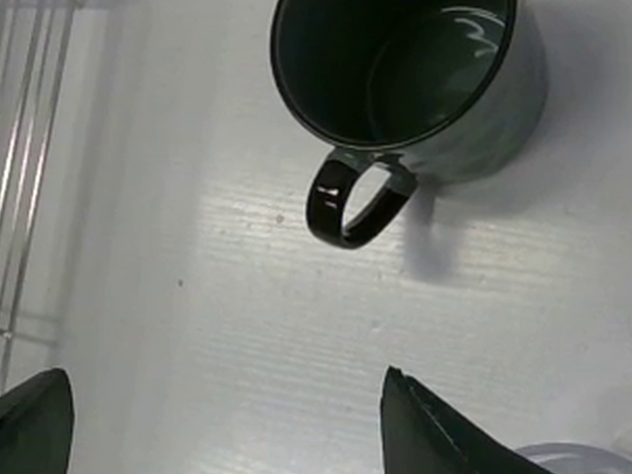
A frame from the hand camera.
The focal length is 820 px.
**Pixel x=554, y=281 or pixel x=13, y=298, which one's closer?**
Pixel x=554, y=281.

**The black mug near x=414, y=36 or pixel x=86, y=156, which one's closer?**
The black mug near x=414, y=36.

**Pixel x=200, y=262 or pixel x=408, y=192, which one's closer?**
Pixel x=408, y=192.

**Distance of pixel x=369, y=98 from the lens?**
37.8 cm.

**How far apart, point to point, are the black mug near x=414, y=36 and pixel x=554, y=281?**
12.5 cm.

